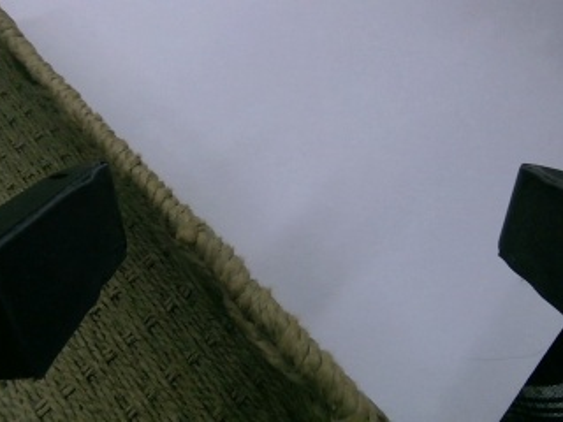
Question: From where this photo was taken, how far away is the spot at pixel column 136, row 396, in centimeters?
Answer: 17.3 centimetres

Question: What is the distance between the camera and the spot at pixel column 299, row 352, in centimeters?
Answer: 6.8 centimetres

Question: How far off is the spot at pixel column 333, row 315 from whoever took this picture, in centimeters?
Answer: 19.5 centimetres

Question: Which sits closer to the camera, the spot at pixel column 266, row 236 or the spot at pixel column 340, row 150, in this frame?
Answer: the spot at pixel column 266, row 236

Question: Has the spot at pixel column 44, row 389 got more than 36 centimetres of space between it and the camera? Write 1 for yes and 0 for no.
Answer: 0

Question: If I drew a straight line from the spot at pixel column 340, row 150 to the spot at pixel column 44, row 389, how long would it be, in centimeters?
Answer: 20.5 centimetres

Question: Please report the distance between the lens and the spot at pixel column 220, row 72. (in centimeters)
Answer: 28.8 centimetres

Question: How long would a straight line from the spot at pixel column 333, row 315 to the spot at pixel column 266, row 236 be, in centimeters?
Answer: 5.7 centimetres

